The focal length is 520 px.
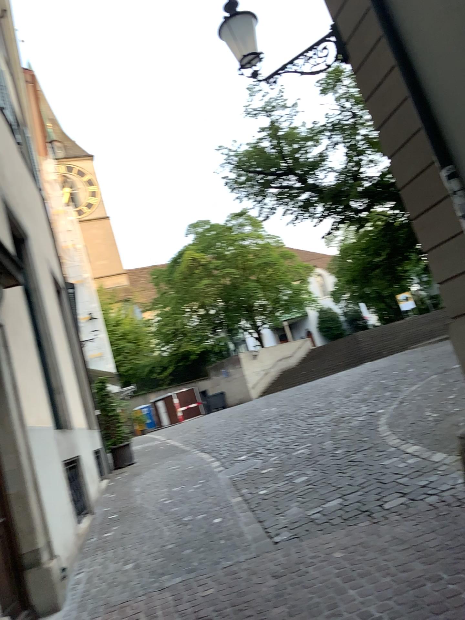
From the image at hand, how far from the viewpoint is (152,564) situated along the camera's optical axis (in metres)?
4.45

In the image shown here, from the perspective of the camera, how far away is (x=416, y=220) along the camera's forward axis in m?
4.70

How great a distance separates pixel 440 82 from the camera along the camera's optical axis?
3.85m

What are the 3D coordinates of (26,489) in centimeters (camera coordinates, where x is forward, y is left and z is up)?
(440, 176, -154)

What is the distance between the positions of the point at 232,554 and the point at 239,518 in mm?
721

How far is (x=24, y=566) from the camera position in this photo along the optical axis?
13.8 feet

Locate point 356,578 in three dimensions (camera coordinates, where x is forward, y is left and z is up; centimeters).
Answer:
(327, -78, -171)

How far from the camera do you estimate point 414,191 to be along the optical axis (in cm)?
459

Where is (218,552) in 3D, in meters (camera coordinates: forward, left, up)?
(4.38, 0.13, -2.07)

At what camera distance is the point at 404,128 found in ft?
14.7

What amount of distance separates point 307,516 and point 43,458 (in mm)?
2463

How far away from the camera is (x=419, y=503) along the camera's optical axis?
4.25 m

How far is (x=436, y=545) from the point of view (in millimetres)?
3439

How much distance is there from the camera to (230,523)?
16.2 ft
